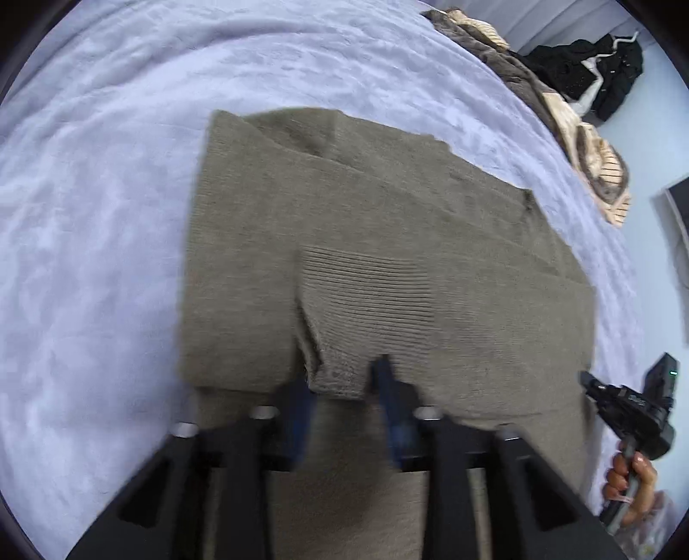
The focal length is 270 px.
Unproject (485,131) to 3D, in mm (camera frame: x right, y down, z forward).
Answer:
(172, -199, 252)

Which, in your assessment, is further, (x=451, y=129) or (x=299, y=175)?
(x=451, y=129)

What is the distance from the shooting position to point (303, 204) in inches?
5.66

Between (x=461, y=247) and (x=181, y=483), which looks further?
(x=461, y=247)

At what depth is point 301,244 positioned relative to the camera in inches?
5.40

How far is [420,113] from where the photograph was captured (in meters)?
0.215

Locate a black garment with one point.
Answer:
(602, 69)

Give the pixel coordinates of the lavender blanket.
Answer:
(94, 216)

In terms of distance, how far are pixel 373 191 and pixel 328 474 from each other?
0.167 meters

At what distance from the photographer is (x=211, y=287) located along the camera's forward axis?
4.59 inches

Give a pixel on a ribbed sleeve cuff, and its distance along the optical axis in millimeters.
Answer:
[366,297], 140 millimeters

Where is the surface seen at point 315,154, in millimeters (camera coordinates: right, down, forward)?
(-20, -92, 161)

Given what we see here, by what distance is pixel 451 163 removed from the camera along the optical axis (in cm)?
21.0

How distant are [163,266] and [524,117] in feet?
1.907

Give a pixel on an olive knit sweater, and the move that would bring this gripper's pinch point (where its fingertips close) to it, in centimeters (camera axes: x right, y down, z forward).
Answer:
[388, 241], offset (2.5, -6.5, 2.5)

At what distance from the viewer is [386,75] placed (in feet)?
0.734

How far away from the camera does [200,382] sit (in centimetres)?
10.5

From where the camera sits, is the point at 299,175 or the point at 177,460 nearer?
the point at 177,460

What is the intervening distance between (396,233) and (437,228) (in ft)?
0.120

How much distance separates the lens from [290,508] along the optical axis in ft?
0.322

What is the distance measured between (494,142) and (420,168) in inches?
5.84
